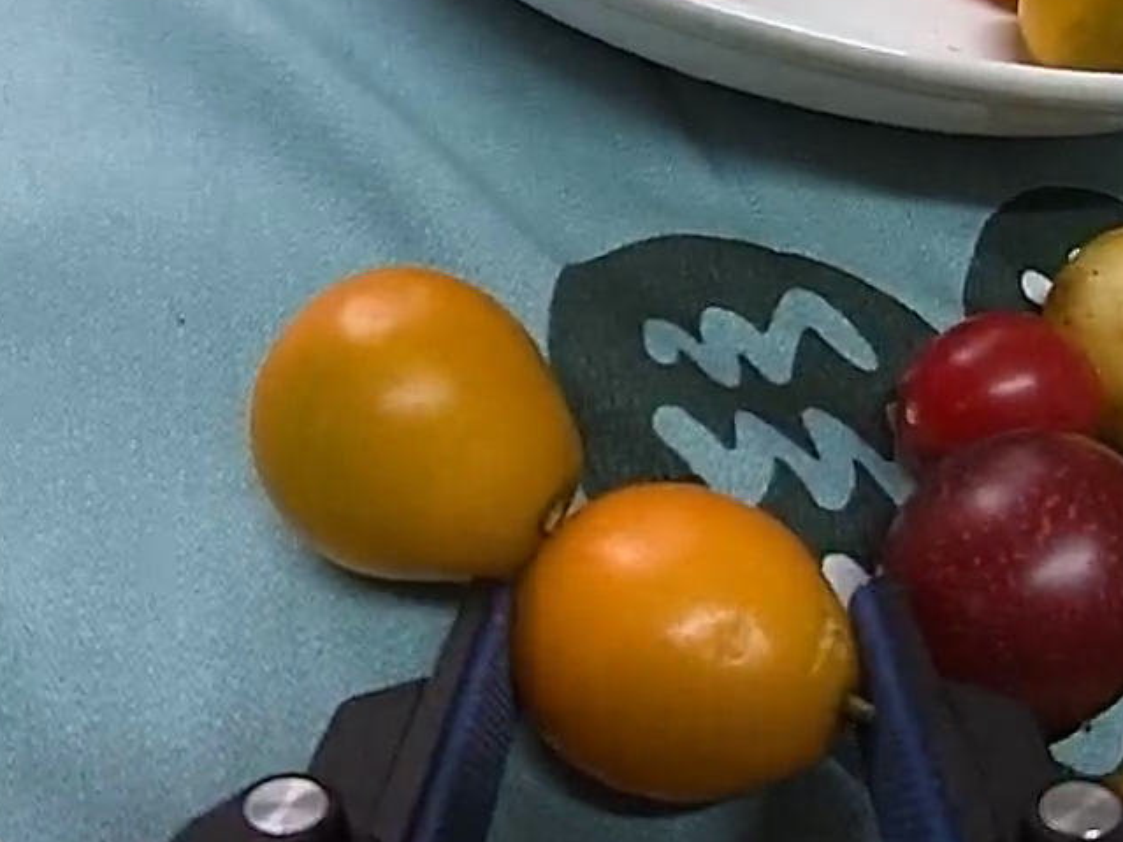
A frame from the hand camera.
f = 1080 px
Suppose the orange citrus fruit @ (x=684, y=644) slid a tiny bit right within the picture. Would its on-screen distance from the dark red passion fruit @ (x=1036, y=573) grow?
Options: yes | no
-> no
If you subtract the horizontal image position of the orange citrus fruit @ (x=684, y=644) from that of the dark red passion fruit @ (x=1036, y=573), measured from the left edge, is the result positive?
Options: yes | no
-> yes
